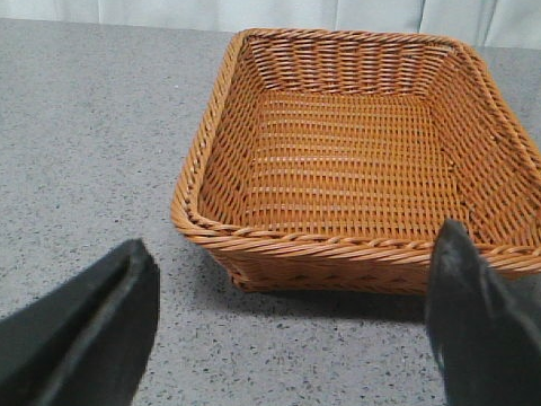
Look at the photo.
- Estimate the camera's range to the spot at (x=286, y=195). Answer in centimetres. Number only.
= 42.8
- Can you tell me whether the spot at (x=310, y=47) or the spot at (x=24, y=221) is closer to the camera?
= spot at (x=24, y=221)
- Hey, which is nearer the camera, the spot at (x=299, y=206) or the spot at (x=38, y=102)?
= spot at (x=299, y=206)
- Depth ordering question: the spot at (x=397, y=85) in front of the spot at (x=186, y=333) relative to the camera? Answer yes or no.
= no
